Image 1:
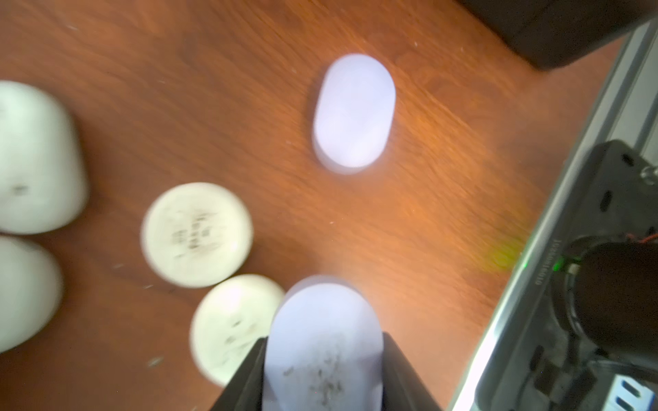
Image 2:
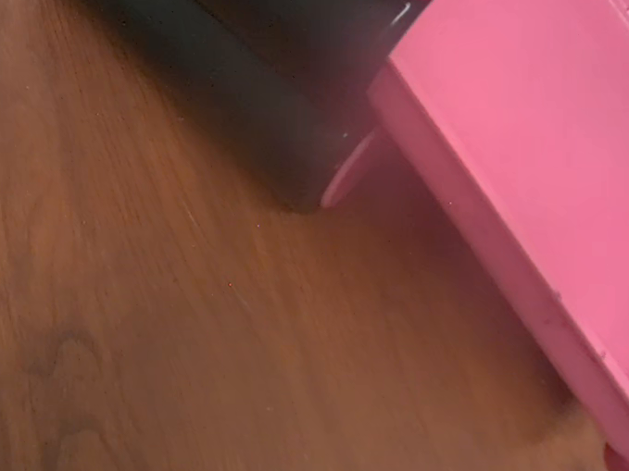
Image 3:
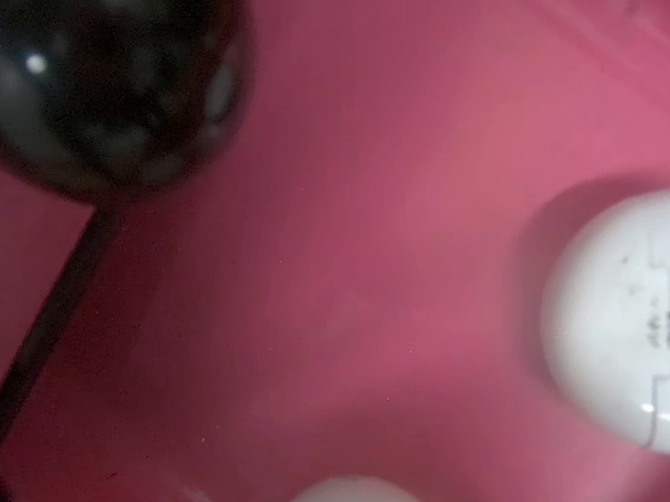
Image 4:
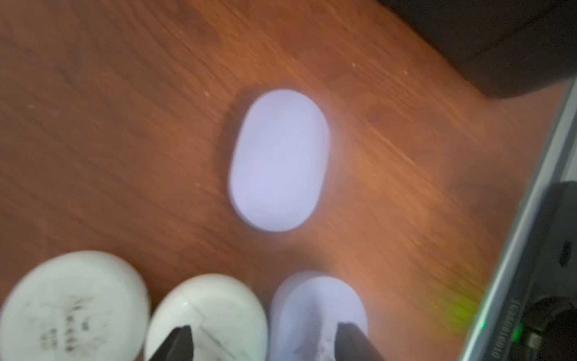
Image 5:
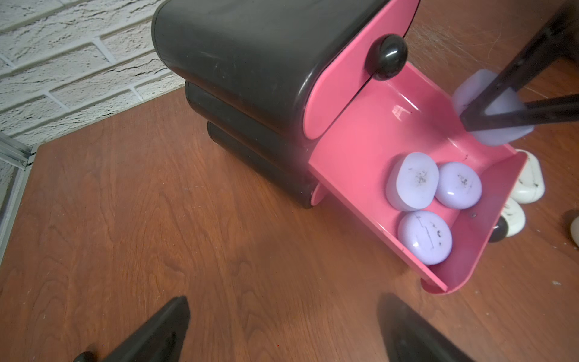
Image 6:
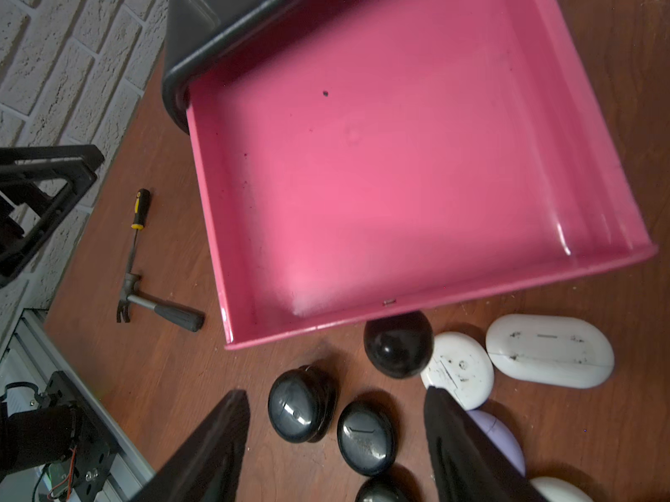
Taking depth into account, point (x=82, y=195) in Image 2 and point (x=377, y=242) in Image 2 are 133 millimetres apart.
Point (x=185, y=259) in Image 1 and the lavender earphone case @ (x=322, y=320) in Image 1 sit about 76 millimetres from each other.
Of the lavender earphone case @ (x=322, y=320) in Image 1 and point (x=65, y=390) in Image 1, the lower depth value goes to the lavender earphone case @ (x=322, y=320) in Image 1.
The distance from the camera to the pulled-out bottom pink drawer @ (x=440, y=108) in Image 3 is 134 millimetres.
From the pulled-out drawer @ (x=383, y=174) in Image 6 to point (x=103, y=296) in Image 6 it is 505 millimetres.
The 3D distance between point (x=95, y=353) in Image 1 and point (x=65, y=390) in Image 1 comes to 21 millimetres.
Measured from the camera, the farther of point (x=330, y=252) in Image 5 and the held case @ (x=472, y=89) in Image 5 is point (x=330, y=252) in Image 5.
